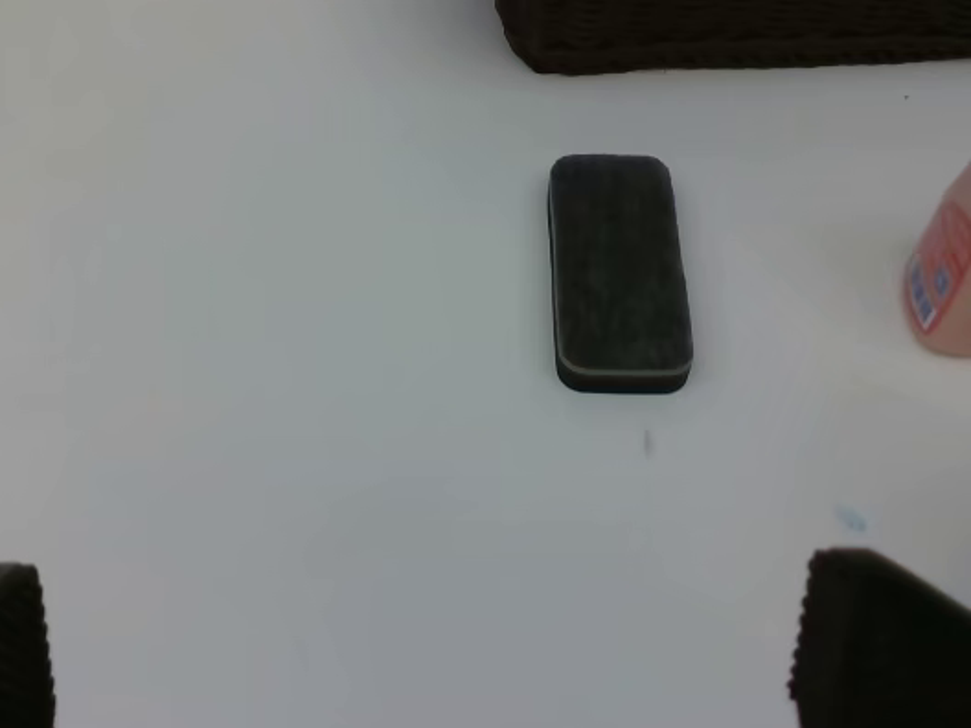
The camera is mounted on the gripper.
(1) Where does the pink bottle sit, left or right, with respect to the gripper?
Solution: Right
(2) Robot, is the black eraser block under 43 cm from your finger tips? Answer yes or no.
Solution: Yes
(3) In this picture, how far from the camera is the pink bottle?
Solution: 40.8 cm
